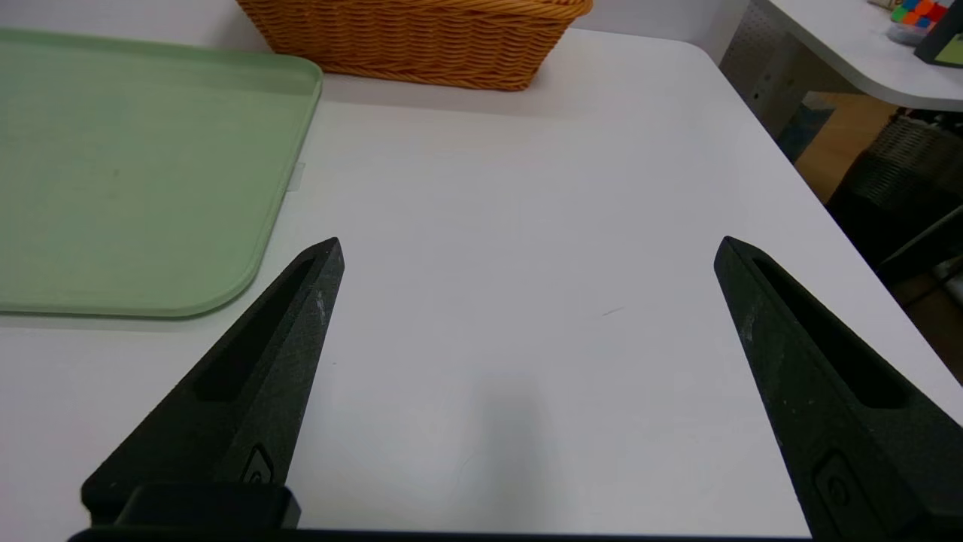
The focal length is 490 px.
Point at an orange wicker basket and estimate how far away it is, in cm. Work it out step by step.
Location: (472, 44)
Edge pixels: (270, 45), (554, 45)
Apparent size = 554 - 270 = 284 px
Physical size ≈ 23.2 cm
Distance from the camera = focal length · physical size / apparent size = 490 · 23.2 / 284 = 40.0 cm
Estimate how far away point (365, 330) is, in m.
0.254
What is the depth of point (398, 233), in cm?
30.4
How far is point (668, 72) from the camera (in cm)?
50.9
